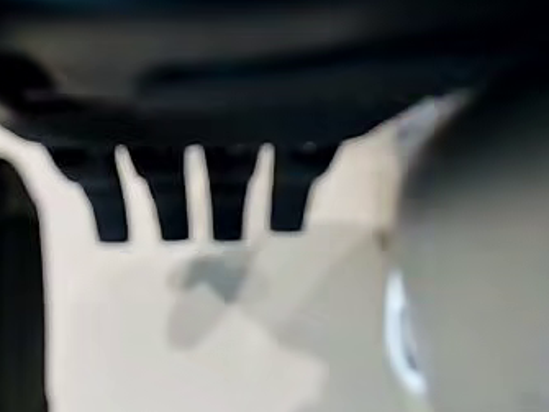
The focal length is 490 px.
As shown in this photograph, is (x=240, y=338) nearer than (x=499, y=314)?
No

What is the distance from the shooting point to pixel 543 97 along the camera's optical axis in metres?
0.091

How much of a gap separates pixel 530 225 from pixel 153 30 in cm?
7.7

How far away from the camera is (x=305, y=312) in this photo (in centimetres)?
23.3

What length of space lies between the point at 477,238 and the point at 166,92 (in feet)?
0.242

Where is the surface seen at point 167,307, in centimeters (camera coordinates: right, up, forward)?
(-5.5, -5.2, 24.7)

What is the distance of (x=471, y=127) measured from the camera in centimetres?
10.3

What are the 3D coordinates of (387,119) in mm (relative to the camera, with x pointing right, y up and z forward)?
(17, 13, 77)

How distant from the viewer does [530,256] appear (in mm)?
98

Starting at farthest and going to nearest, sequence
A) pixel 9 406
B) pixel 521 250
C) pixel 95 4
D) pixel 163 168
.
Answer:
pixel 163 168 > pixel 521 250 > pixel 9 406 > pixel 95 4

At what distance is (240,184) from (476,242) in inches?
2.62

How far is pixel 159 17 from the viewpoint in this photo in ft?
0.160

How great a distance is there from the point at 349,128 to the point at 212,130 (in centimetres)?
2.1

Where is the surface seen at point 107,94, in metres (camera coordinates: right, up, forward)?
(-0.021, 0.014, 0.060)

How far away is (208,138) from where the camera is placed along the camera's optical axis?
0.245 ft

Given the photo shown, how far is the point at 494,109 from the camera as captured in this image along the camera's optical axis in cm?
9.9

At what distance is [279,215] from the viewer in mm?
139

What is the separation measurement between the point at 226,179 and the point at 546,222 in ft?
0.263

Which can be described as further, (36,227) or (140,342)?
(140,342)

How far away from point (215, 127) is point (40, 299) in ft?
0.137

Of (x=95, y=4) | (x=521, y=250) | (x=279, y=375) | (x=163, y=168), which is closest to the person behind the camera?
(x=95, y=4)

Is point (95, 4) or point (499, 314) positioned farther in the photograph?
point (499, 314)

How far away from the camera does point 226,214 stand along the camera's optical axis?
15.2 cm
